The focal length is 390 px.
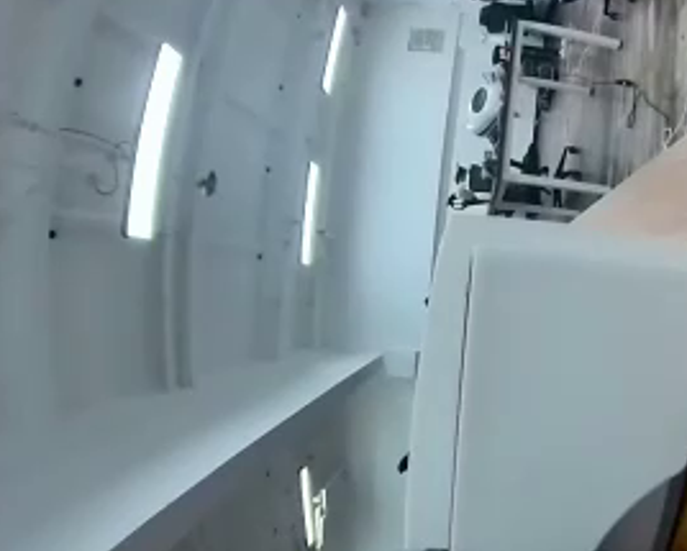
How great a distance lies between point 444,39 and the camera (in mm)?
6133

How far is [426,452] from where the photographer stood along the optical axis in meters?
0.091

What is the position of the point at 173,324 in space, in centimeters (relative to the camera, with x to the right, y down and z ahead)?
(-163.0, 40.7, 385.7)

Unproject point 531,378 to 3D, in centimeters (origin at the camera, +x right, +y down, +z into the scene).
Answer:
(4.3, 2.4, 8.1)

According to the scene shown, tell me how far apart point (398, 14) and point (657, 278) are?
25.231 feet

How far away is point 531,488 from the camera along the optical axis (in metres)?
0.077

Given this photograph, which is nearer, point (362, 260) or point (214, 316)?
point (214, 316)

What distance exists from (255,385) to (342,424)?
193.6cm

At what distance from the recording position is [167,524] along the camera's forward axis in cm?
178.6

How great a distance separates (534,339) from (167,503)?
229.4 cm

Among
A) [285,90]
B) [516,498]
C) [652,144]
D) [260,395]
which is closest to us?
[516,498]

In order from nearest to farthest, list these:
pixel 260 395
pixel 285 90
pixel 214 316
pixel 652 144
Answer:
pixel 652 144 < pixel 260 395 < pixel 214 316 < pixel 285 90

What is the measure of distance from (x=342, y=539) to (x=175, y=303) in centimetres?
397.8

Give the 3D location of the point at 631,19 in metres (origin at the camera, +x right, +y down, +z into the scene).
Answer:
(1.695, -1.884, 1.985)

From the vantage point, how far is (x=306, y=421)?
3453 mm

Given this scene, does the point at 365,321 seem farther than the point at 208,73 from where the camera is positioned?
Yes

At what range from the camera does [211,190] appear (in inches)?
134.01

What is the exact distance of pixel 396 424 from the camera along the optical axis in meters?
5.237

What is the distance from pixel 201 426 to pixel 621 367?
3218 millimetres

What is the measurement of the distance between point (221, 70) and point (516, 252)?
5.030m

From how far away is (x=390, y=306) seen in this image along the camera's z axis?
5788 mm

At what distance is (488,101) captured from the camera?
8.414ft
